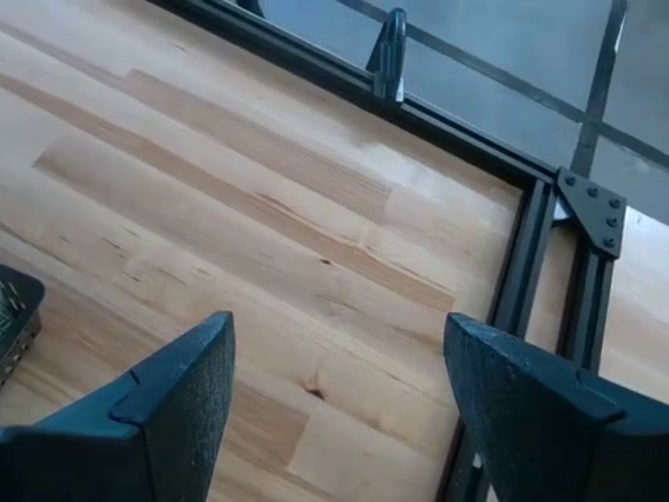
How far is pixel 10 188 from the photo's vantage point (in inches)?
11.21

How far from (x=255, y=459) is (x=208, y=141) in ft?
0.735

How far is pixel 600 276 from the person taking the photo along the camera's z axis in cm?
35.4

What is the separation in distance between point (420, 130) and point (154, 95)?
21.7 cm

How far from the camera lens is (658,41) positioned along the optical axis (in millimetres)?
2171

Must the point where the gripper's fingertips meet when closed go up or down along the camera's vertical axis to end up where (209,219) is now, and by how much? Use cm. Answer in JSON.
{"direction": "up", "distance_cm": 4.0}

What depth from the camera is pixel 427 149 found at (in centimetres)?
38.5

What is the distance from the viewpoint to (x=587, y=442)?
63mm

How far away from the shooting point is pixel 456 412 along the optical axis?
297 millimetres

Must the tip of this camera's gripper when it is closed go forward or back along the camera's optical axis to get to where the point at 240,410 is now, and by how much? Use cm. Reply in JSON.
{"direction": "forward", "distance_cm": 15.6}

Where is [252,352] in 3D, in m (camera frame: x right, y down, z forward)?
(-0.051, 0.063, 0.281)

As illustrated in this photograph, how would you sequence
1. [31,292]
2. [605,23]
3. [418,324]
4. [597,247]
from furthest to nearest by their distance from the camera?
1. [605,23]
2. [597,247]
3. [418,324]
4. [31,292]

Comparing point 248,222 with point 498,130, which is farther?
point 498,130

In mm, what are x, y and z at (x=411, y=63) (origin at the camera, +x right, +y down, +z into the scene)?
(290, -709, 1729)

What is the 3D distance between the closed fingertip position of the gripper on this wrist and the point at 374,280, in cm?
21.4

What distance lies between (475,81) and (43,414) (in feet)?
6.036

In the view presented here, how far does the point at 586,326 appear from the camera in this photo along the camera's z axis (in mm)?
328

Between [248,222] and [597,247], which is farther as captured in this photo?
[597,247]

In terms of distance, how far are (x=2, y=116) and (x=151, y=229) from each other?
13.9 centimetres

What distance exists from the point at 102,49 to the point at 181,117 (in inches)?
3.60

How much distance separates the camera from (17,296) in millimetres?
214

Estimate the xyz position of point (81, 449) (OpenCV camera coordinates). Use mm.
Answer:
(-26, 20, 44)

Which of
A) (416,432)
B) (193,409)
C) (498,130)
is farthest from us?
(498,130)

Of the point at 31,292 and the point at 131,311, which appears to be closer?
the point at 31,292

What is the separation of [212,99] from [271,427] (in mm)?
249

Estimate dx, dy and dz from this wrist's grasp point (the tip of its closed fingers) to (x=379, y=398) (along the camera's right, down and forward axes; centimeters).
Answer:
(2.5, 7.5, 17.9)

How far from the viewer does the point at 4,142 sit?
11.68 inches
